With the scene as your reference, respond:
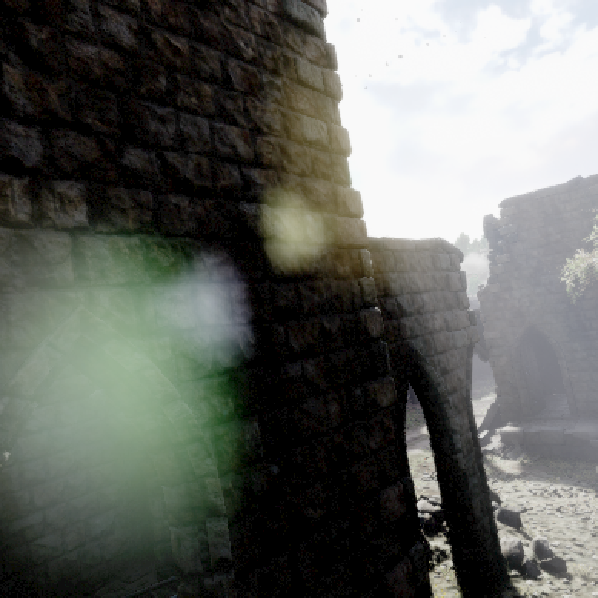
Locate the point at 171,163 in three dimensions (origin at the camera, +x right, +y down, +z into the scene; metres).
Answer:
(-1.16, -1.23, 4.30)

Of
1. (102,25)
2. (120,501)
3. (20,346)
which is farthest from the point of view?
(120,501)

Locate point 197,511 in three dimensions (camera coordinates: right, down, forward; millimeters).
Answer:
(-831, 1698, 4038)

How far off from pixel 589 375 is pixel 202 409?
21.8 meters

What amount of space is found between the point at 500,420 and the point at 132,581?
788 inches

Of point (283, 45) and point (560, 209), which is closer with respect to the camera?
point (283, 45)

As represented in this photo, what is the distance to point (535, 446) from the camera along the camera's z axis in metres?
20.9

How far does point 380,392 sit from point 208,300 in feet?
9.13

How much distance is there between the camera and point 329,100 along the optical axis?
6.52 meters

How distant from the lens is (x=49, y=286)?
3319mm

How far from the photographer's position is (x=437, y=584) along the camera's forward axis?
33.5ft

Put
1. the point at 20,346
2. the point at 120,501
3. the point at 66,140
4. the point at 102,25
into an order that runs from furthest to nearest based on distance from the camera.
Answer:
the point at 120,501 → the point at 102,25 → the point at 66,140 → the point at 20,346

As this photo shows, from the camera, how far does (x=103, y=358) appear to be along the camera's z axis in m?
3.59

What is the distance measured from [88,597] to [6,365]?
23.1 feet

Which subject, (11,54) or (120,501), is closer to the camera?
(11,54)

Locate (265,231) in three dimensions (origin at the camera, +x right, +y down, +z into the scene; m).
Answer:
(-0.36, -0.70, 5.00)

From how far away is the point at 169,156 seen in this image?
430 centimetres

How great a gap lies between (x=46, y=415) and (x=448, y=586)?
819cm

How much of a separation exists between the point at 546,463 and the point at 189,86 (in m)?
19.7

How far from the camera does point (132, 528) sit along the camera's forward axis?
30.8ft

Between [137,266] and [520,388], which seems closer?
[137,266]

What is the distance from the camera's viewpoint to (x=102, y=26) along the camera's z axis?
393 centimetres

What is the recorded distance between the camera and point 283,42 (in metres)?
5.92
